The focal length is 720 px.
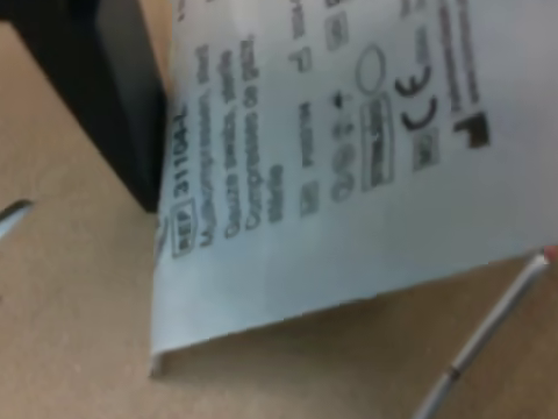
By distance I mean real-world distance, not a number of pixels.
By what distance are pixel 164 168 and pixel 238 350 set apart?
0.105ft

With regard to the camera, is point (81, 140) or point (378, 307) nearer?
point (378, 307)

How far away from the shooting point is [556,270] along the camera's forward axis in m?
0.117

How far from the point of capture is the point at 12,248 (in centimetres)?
12.9

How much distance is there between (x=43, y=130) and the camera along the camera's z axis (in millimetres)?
139

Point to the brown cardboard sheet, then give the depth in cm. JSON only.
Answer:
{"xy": [71, 396], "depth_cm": 11.7}

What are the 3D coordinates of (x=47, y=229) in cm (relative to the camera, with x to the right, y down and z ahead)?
(-4.1, 0.4, 13.0)

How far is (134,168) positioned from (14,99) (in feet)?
0.144

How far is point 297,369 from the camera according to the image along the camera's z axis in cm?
11.5

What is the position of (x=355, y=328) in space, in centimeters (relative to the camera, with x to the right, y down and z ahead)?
(1.2, 1.9, 11.6)

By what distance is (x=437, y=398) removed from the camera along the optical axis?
0.362 feet

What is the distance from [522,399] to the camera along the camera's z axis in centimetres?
10.9

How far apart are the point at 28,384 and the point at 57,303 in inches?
0.55

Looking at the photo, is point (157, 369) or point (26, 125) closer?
point (157, 369)

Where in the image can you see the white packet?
(395, 127)

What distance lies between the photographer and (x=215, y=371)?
0.116 meters

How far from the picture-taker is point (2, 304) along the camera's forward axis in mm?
125
